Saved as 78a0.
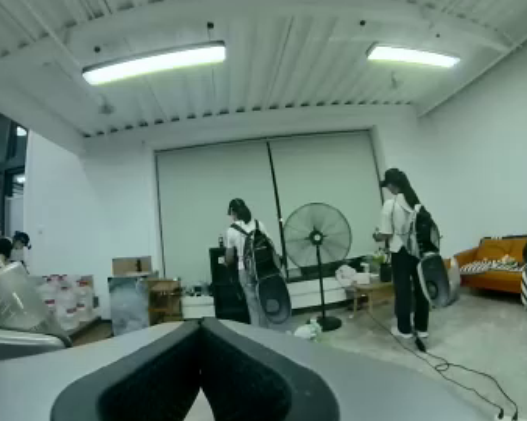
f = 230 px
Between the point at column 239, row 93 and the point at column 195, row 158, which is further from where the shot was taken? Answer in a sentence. The point at column 195, row 158 is deeper.
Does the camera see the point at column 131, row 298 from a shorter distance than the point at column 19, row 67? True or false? false
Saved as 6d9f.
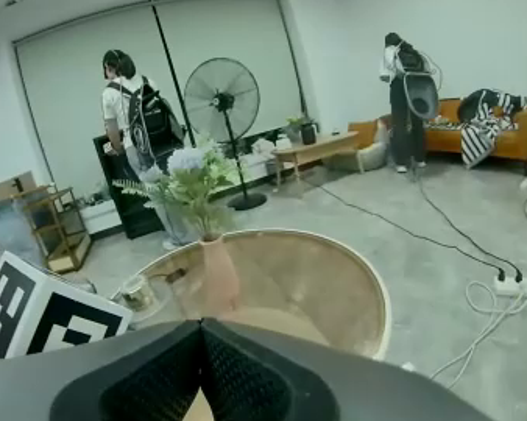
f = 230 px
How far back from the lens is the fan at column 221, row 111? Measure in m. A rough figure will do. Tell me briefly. Maybe 2.0 m.
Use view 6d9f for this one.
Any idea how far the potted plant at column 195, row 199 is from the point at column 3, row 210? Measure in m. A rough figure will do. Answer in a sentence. I'd say 2.1 m.
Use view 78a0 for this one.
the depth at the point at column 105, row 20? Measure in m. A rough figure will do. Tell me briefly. Close to 1.1 m.
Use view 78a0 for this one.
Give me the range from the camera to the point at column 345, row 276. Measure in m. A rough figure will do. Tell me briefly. Roughly 3.3 m.
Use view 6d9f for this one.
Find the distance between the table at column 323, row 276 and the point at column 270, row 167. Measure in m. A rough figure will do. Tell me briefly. Looks like 2.4 m.
